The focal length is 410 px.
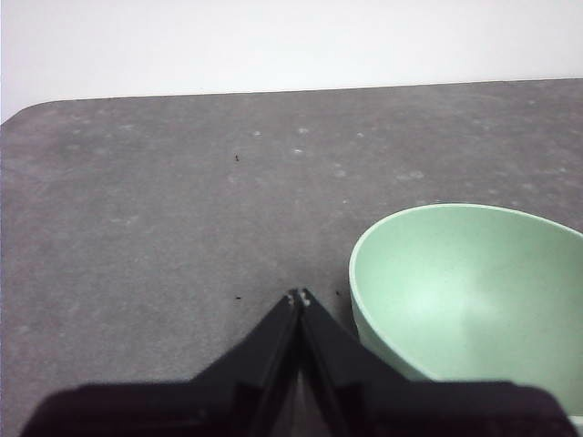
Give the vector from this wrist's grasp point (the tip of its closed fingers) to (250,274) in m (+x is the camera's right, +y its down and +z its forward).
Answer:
(-0.038, 0.017, 0.192)

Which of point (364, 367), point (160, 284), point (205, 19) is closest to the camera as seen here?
point (364, 367)

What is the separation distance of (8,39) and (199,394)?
81.1 cm

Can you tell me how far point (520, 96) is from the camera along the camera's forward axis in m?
0.725

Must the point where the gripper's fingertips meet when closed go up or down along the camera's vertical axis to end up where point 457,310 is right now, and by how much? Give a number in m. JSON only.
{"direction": "down", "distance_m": 0.033}

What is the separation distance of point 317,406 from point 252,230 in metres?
0.289

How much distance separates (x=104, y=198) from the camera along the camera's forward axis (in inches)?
16.85

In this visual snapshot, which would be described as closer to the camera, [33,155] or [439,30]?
[33,155]

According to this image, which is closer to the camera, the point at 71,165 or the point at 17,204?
the point at 17,204

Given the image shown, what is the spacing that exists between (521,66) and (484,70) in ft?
0.250

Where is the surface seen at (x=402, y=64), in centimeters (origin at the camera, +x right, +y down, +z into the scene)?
(19.4, -29.0, 77.6)

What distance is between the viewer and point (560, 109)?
2.181ft

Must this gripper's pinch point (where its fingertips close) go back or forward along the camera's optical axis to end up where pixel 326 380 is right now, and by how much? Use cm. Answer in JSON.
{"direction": "back", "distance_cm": 5.2}

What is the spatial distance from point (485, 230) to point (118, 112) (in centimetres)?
60.2

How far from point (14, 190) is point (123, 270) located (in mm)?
212

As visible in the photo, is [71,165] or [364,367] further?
[71,165]

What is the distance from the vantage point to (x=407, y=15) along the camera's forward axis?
0.731m

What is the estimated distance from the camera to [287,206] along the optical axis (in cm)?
41.5

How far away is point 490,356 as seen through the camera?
0.803 ft

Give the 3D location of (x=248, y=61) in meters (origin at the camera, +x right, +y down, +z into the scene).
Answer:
(-0.089, -0.280, 0.735)

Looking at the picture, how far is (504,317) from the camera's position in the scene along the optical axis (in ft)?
0.850

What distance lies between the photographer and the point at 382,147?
0.541m

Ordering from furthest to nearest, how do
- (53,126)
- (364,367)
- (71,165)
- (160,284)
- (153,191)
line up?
(53,126), (71,165), (153,191), (160,284), (364,367)

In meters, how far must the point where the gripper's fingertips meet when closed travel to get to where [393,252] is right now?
0.138

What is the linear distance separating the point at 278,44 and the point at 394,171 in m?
0.382

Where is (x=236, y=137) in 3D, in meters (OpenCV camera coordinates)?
(-0.086, -0.114, 0.575)

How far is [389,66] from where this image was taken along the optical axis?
0.775 meters
